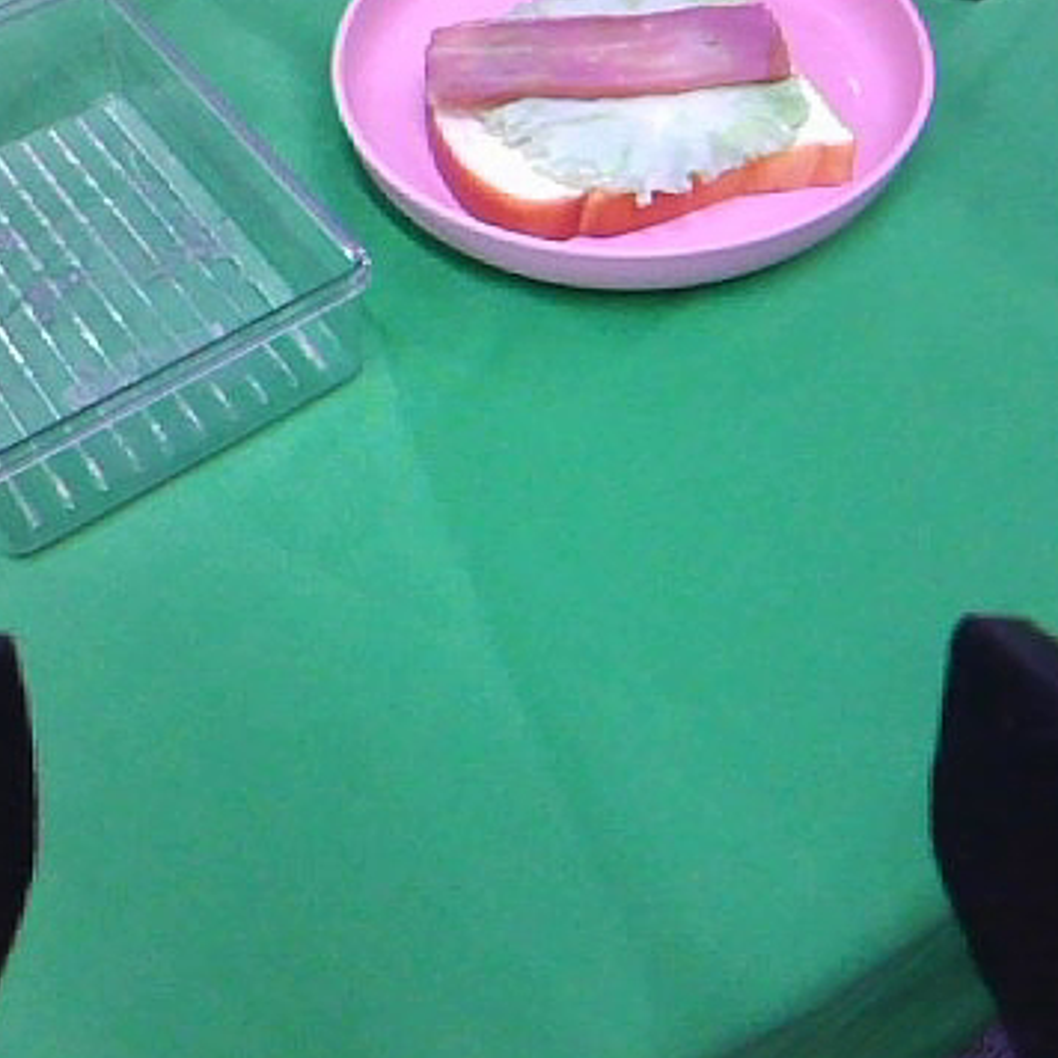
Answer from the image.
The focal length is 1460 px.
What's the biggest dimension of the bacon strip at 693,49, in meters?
roughly 0.126 meters

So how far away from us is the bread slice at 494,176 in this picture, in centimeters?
roughly 48.8 centimeters

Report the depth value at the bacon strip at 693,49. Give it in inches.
roughly 20.2 inches

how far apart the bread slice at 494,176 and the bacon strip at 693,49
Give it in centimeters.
roughly 8.8 centimeters

